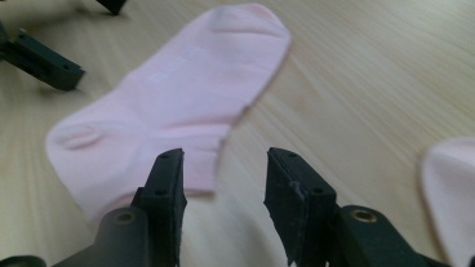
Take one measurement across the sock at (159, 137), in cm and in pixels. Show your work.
True size ≈ 17.1 cm
Endpoints: (76, 201), (289, 40)
Apparent size = √((289 − 76)² + (201 − 40)²) = 267 px
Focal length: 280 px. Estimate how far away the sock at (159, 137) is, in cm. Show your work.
Distance from the camera = focal length × true size / apparent size = 280 × 17.1 / 267 = 17.9 cm
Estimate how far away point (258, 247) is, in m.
0.130
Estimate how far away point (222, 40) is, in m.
0.197
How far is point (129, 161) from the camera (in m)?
0.154
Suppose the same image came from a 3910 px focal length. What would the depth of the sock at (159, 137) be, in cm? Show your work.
Distance from the camera = focal length × true size / apparent size = 3910 × 17.1 / 267 = 250.4 cm
